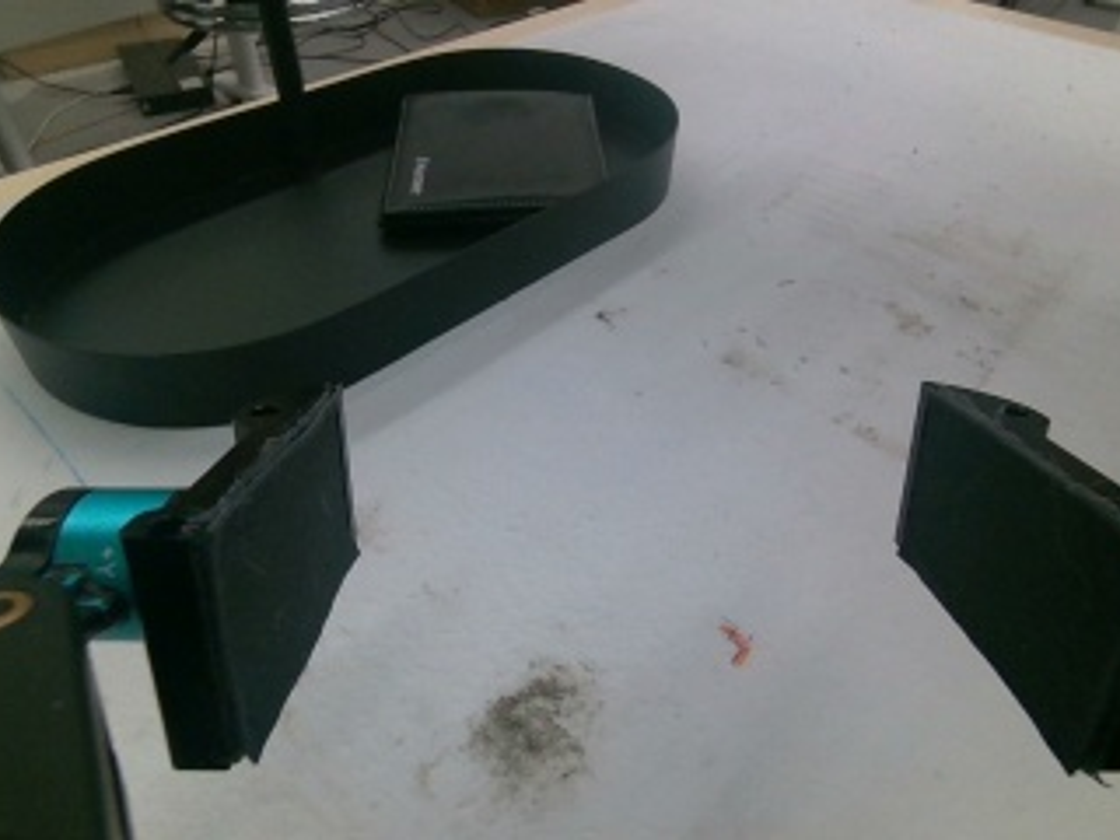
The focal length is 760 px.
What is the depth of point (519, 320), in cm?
28.6
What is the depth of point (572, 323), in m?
0.29
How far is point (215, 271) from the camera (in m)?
0.30
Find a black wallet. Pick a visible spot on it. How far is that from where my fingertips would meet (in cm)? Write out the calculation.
Where the fingertips would meet: at (625, 470), depth ~ 11.4 cm
Black wallet: at (502, 152), depth ~ 34.9 cm
Forward = object depth - fingertip depth = 34.9 - 11.4 = 23.5 cm
Right of the fingertips ~ -3.6 cm
Down from the fingertips ~ -13.1 cm
Total distance = sqrt(forward**2 + right**2 + down**2) = sqrt(23.5**2 + (-3.6)**2 + (-13.1)**2) = 27.1 cm
